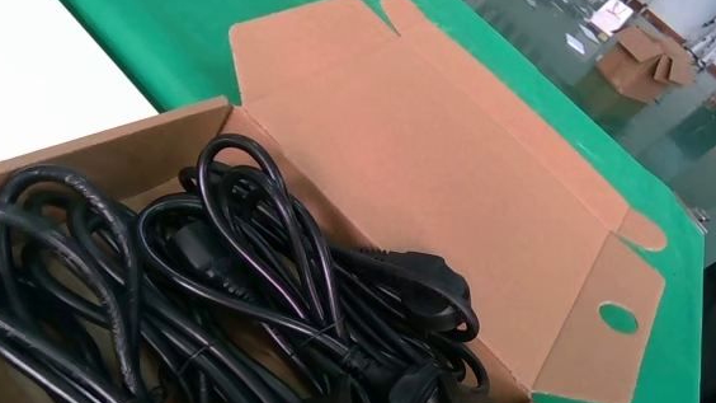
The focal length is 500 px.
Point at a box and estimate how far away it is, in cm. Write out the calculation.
Pixel: (643, 64)
Edge pixels: (628, 96), (669, 38)
Size in pixels = √((669 - 628)² + (96 - 38)²) = 71 px
Physical size ≈ 47.0 cm
Depth = focal length × physical size / size in pixels = 500 × 47.0 / 71 = 331.0 cm
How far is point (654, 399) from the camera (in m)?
0.367
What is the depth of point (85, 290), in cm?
21.1
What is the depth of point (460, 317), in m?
0.219
